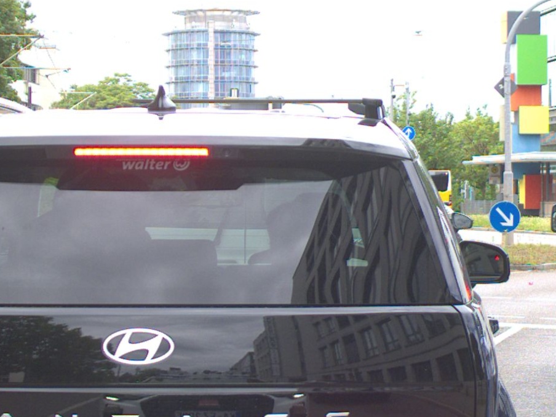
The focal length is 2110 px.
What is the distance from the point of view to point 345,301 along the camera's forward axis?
16.3 ft

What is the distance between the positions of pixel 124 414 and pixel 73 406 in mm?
302

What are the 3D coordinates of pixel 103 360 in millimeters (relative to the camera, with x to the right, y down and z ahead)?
(-401, 345, 4839)

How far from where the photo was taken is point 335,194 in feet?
16.4

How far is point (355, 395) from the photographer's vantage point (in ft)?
15.8

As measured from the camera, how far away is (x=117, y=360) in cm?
481

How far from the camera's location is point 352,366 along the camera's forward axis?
4896mm

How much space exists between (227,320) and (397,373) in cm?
44

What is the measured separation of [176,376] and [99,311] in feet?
0.87

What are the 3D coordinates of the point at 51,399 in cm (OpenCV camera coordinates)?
(-52, 44, 488)

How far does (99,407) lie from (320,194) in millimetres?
711

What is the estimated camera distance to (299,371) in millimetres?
4951

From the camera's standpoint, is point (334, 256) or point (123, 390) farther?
point (334, 256)

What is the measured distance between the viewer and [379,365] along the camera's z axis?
503cm

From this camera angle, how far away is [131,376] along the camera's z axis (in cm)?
485

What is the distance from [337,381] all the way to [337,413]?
0.24 feet

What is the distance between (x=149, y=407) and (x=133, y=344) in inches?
5.9

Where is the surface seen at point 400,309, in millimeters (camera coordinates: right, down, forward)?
(283, 233, 4874)

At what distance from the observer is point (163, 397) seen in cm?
486
